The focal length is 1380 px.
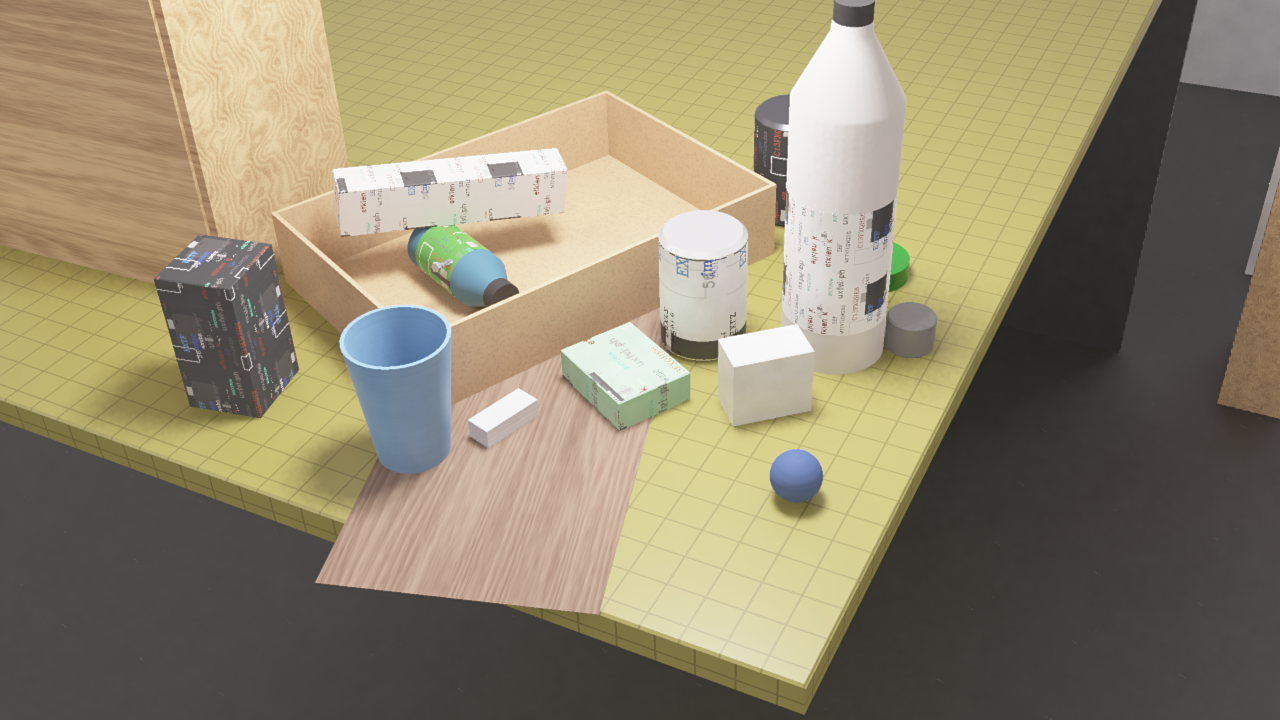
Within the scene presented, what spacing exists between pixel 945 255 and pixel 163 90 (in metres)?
0.712

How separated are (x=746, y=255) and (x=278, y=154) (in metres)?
0.461

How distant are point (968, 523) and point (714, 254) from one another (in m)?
1.329

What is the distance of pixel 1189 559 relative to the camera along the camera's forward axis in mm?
2212

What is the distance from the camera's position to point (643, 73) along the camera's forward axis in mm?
1636

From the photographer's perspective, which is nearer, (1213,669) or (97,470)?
(1213,669)

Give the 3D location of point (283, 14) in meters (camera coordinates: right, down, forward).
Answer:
(-0.322, -0.312, 1.243)

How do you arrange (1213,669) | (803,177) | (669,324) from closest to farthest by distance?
(803,177) < (669,324) < (1213,669)

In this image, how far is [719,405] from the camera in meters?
1.126

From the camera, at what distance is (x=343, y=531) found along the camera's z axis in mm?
1019

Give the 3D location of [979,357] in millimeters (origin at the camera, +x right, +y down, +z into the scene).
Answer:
(294, -2, 1195)

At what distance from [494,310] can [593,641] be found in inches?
43.31

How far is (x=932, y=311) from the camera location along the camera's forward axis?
3.839 ft

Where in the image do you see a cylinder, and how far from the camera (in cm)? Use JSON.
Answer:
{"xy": [910, 330], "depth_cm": 115.1}

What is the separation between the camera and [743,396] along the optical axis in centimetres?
108.7

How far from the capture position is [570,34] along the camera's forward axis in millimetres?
1733

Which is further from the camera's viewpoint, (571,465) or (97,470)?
(97,470)

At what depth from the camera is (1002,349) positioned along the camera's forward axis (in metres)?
2.678
